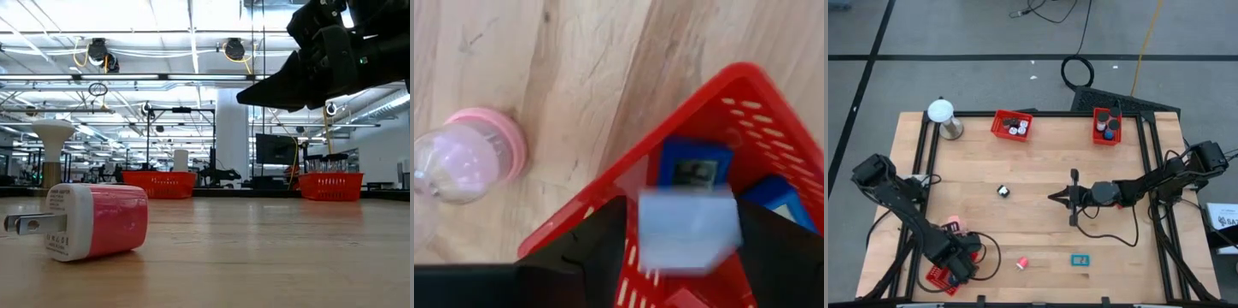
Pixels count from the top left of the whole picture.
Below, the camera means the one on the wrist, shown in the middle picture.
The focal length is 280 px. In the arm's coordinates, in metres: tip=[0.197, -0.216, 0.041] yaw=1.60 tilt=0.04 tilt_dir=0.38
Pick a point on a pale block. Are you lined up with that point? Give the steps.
Pale block: at (686, 229)
Where the gripper would land: (677, 205)
Offset right in the picture ≈ 0.001 m
Offset up in the picture ≈ 0.003 m
Picture right, in the arm's axes = (cos(yaw), sin(yaw)) = (cos(1.60), sin(1.60)) = (-0.029, 1.000)
Picture up, in the arm's axes = (-sin(yaw), cos(yaw)) = (-1.000, -0.029)
Move = offset right × picture right + offset up × picture up = 0.001 × (-0.029, 1.000) + 0.003 × (-1.000, -0.029) = (-0.003, 0.001) m
New position = tip + move = (0.197, -0.216) + (-0.003, 0.001) = (0.194, -0.215) m
Length of the move = √((-0.003)² + 0.001²) = 0.003 m
Lined up (within 0.02 m)? 0.003 < 0.02, so yes
